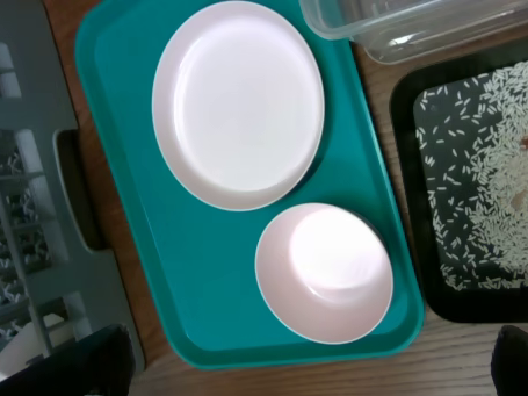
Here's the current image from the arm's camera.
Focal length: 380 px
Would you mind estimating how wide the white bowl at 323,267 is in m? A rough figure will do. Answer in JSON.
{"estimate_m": 0.13}
